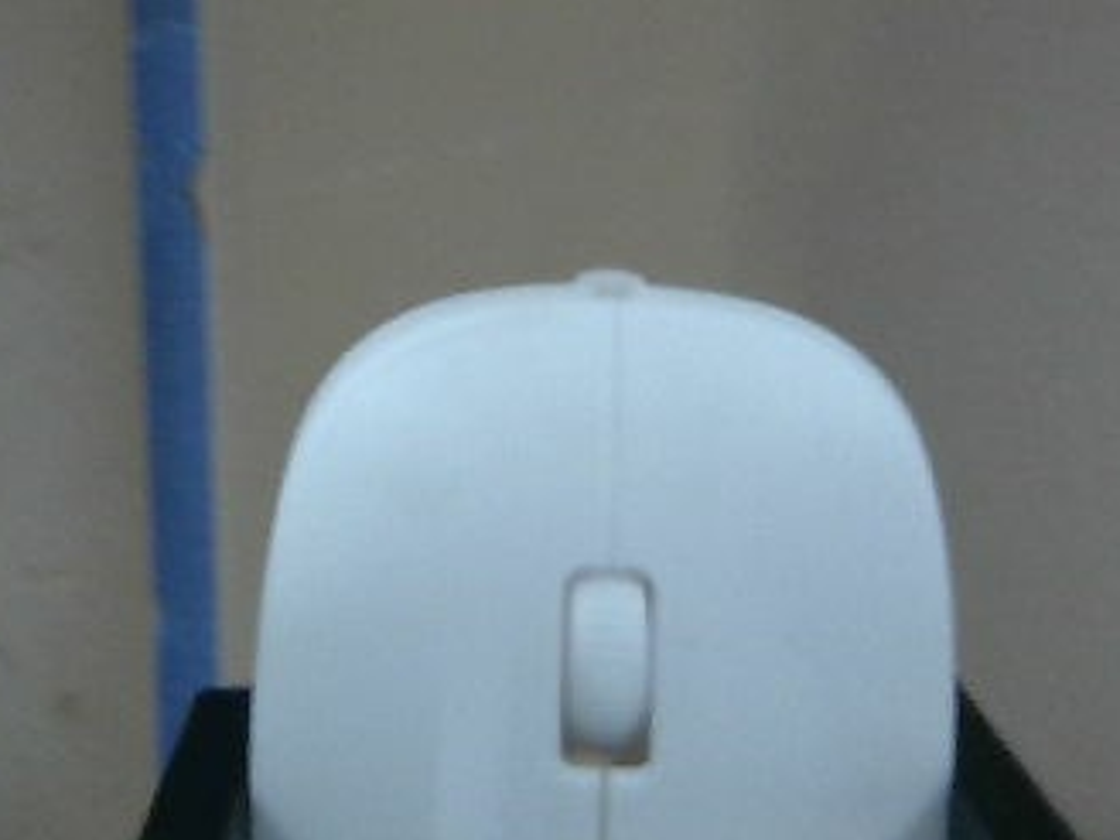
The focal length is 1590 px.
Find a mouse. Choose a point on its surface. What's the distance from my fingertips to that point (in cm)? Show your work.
Where the fingertips would meet: pixel (571, 759), depth ≈ 16.0 cm
Mouse: pixel (602, 698), depth ≈ 12.8 cm
Ahead = object depth - fingertip depth = 12.8 - 16.0 = -3.2 cm
Right of the fingertips ≈ 0.0 cm
Down from the fingertips ≈ -1.6 cm
Total distance = √(ahead² + right² + down²) = √((-3.2)² + 0.0² + (-1.6)²) = 3.6 cm
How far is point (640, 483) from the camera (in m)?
0.128
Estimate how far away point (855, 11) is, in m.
0.231
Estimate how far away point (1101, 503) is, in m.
0.247
